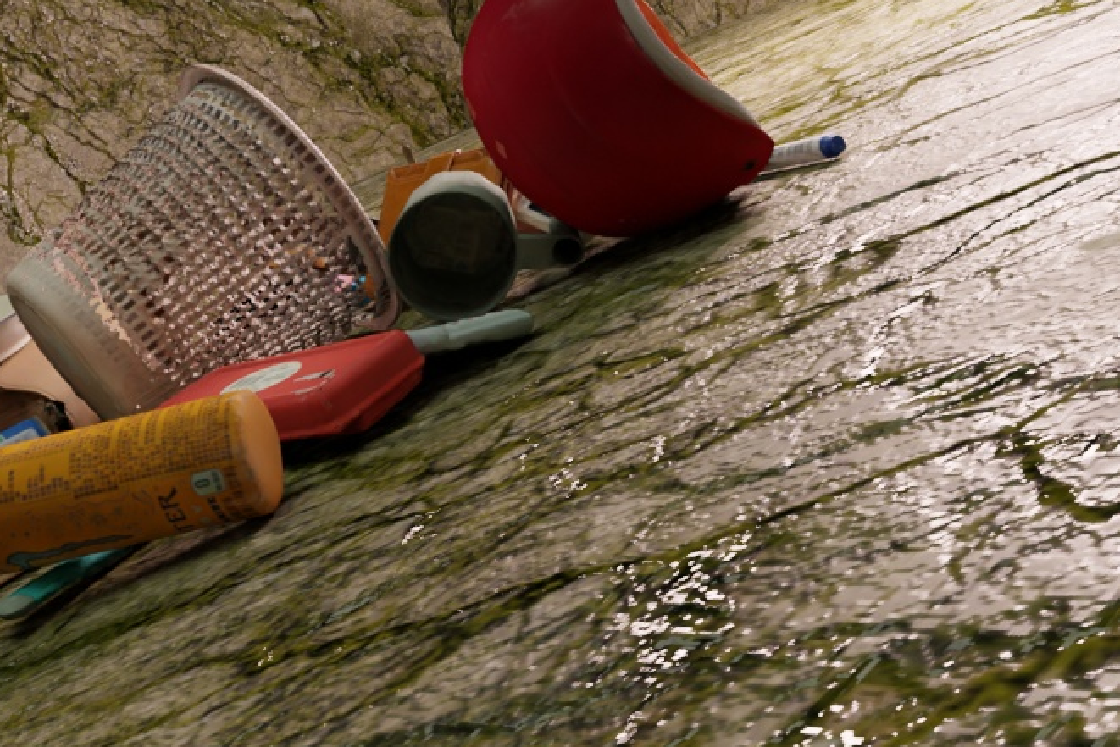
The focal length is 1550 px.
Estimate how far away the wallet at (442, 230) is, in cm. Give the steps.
Edge pixels: (448, 151), (448, 319)
Real span ≈ 12.3 cm
Apparent span = 319 - 151 = 168 px
Distance from the camera = focal length * real span / apparent span = 1550 * 12.3 / 168 = 113.5 cm
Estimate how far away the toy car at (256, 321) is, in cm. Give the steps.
Edge pixels: (208, 368), (316, 342)
Real span ≈ 8.8 cm
Apparent span = sqrt((316 - 208)^2 + (368 - 342)^2) = 111 px
Distance from the camera = focal length * real span / apparent span = 1550 * 8.8 / 111 = 122.9 cm
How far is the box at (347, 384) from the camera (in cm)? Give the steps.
Edge pixels: (163, 406), (533, 323)
Real span ≈ 21.1 cm
Apparent span = sqrt((533 - 163)^2 + (406 - 323)^2) = 379 px
Distance from the camera = focal length * real span / apparent span = 1550 * 21.1 / 379 = 86.3 cm
